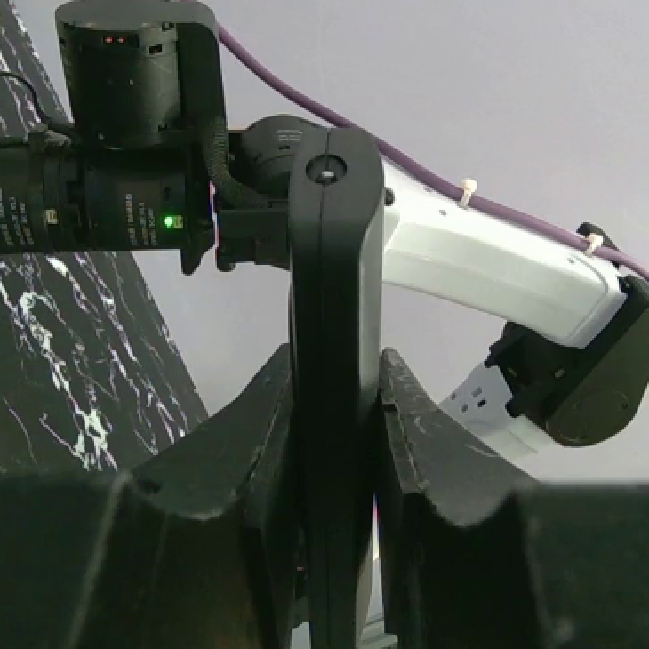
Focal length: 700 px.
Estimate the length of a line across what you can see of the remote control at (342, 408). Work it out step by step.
True span: about 1.2 cm
Opposite edges: (294, 408), (374, 408)
Apparent span = 374 - 294 = 80 px
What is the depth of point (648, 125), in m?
0.820
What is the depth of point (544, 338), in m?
0.458
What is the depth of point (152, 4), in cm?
30.1
